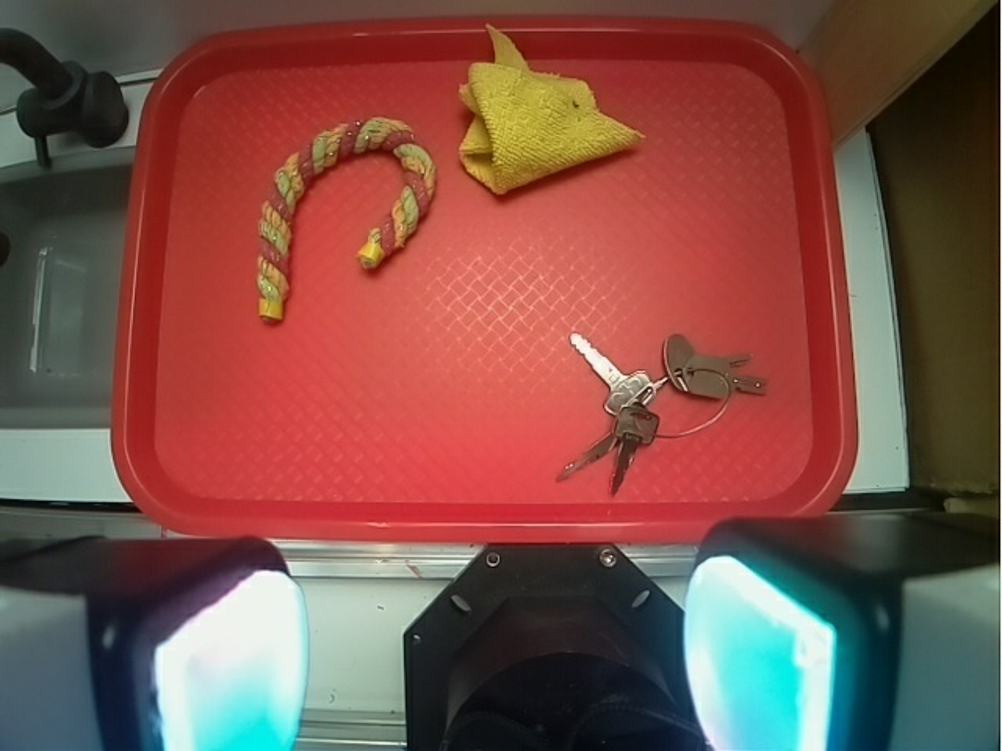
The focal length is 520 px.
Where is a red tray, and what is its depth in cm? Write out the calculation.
Pixel: (470, 501)
Edges: (122, 280), (844, 280)
Size in the image = 844 − 122 = 722 px
Real size ≈ 40.8 cm
Distance = focal length × real size ÷ size in the image = 520 × 40.8 ÷ 722 = 29.4 cm
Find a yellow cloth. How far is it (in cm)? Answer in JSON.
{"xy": [533, 119], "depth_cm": 27.7}
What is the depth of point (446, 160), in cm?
30.1
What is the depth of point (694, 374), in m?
0.28
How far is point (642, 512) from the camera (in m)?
0.27
